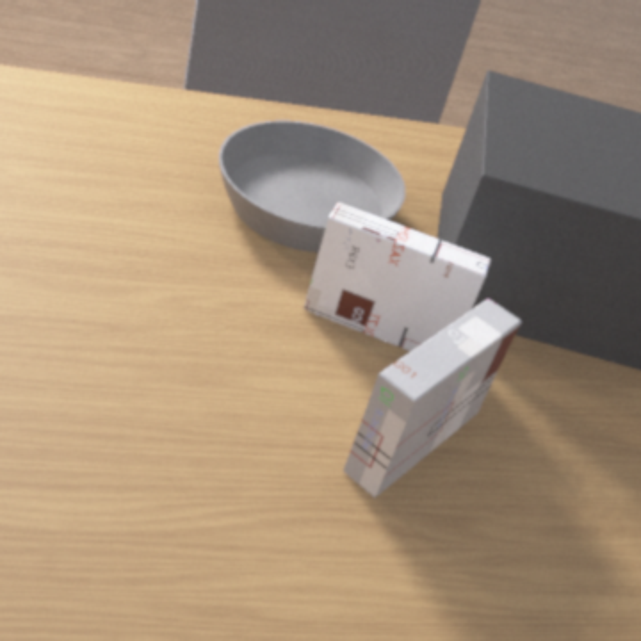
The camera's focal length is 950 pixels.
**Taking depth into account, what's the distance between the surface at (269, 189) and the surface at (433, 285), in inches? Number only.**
6

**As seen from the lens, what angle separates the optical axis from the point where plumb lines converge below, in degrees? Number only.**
50

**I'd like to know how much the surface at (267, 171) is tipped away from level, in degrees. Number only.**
0

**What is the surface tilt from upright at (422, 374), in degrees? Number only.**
90

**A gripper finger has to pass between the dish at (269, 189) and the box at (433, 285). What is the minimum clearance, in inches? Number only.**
1

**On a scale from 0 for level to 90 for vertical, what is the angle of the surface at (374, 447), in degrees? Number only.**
90

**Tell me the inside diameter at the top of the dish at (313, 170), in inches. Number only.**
5

